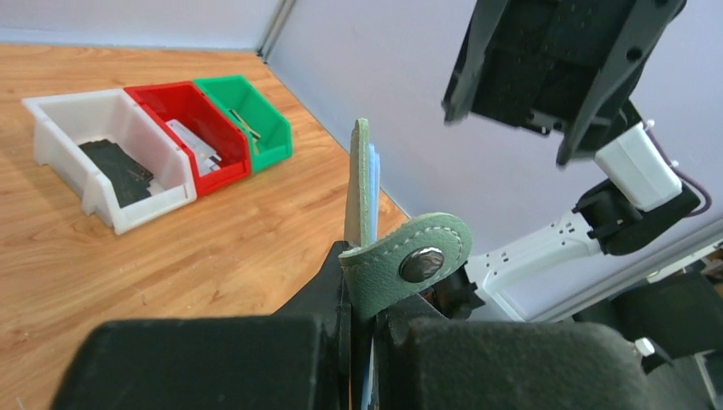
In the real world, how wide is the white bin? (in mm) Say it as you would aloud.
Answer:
One hundred thirty-three millimetres
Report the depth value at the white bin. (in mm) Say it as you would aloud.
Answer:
Four hundred ninety millimetres
